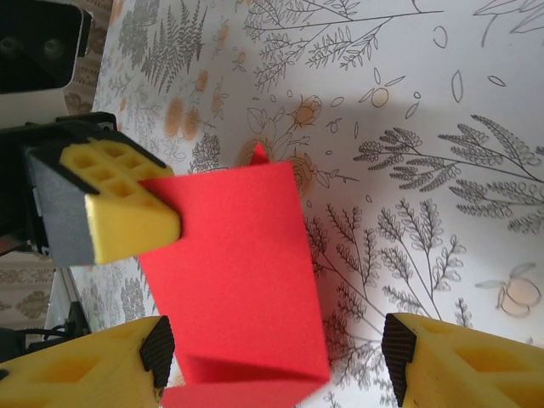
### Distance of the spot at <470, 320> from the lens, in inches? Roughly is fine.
5 inches

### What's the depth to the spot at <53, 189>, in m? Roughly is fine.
0.14 meters

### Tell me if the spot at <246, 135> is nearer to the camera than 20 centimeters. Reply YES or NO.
NO

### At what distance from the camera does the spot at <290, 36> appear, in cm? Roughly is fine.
21 centimeters

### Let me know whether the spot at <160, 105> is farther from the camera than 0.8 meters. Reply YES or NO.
NO

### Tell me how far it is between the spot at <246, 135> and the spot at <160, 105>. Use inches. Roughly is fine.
7 inches

